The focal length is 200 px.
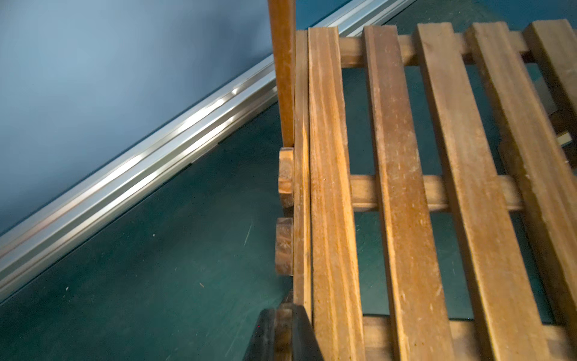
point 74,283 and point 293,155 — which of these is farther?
point 74,283

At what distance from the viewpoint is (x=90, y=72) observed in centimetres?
16.3

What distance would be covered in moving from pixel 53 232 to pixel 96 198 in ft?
0.150

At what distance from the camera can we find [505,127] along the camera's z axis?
11.6 cm

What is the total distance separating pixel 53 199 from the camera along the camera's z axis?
0.695 feet

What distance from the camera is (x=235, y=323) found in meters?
0.229

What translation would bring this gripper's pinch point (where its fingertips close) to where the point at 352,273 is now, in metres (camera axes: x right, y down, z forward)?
(0.033, -0.013, 0.003)

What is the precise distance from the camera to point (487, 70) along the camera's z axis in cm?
12.7

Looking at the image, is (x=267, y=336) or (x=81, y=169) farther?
(x=81, y=169)

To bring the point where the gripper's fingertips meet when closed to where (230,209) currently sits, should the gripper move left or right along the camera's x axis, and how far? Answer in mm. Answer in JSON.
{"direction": "left", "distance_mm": 73}

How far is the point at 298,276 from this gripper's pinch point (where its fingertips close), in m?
0.014

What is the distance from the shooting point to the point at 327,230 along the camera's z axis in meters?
0.106

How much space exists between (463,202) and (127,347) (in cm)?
33.7

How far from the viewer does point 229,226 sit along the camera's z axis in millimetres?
262

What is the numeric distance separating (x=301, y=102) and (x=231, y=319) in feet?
0.739

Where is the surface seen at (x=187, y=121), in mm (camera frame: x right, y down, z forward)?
(-113, -76, 234)

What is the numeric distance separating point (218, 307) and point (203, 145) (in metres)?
0.179

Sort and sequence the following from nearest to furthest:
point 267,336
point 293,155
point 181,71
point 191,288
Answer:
point 267,336 → point 293,155 → point 181,71 → point 191,288

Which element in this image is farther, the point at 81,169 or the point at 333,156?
the point at 81,169

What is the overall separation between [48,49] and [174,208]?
0.574 ft

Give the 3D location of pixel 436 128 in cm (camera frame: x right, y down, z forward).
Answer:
(9.3, -3.7, 12.4)

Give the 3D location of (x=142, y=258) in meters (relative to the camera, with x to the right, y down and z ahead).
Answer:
(-0.181, 0.078, 0.256)

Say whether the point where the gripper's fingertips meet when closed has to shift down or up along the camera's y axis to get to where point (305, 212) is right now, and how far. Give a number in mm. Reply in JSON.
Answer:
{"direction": "up", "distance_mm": 40}

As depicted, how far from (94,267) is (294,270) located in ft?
0.973

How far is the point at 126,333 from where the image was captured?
231 millimetres

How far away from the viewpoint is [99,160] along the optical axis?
21.6 cm

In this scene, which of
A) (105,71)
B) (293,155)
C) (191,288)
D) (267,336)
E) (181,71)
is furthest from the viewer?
(191,288)
